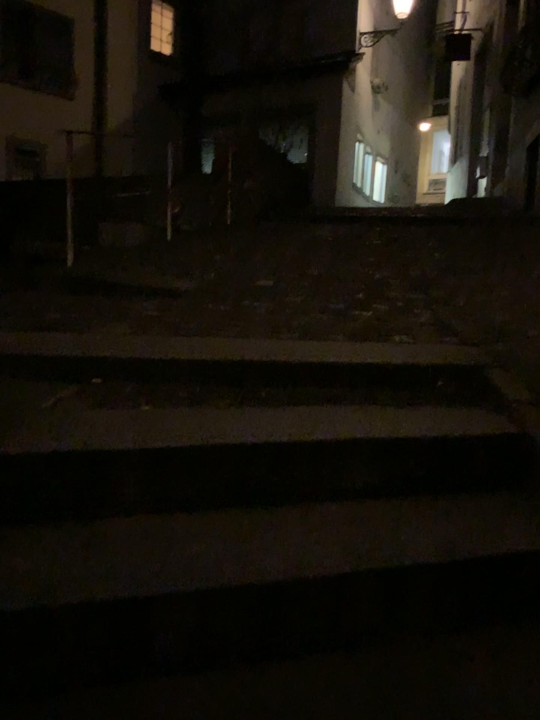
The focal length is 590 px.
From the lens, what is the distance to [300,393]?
186 centimetres

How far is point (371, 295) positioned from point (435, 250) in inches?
58.8

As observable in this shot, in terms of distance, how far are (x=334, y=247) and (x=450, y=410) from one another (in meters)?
2.86

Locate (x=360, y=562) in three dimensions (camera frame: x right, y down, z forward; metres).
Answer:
(0.20, 0.45, 1.28)

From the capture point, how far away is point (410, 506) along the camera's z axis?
1504 millimetres

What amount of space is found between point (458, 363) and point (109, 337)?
1.30 metres

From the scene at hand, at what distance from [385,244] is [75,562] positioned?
3937mm

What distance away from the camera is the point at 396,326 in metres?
2.61

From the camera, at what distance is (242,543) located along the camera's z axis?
4.33 ft

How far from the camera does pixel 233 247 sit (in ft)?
14.5

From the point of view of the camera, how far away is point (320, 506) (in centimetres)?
148

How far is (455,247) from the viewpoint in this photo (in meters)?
4.48

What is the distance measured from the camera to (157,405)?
1.69 metres

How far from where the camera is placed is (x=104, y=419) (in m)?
1.56

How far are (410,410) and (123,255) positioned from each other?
279 centimetres

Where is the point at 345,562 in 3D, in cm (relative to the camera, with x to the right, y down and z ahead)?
(17, 45, 127)

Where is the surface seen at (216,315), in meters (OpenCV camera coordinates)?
(-0.23, -0.17, 2.66)

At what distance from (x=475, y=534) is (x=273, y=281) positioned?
2.22m
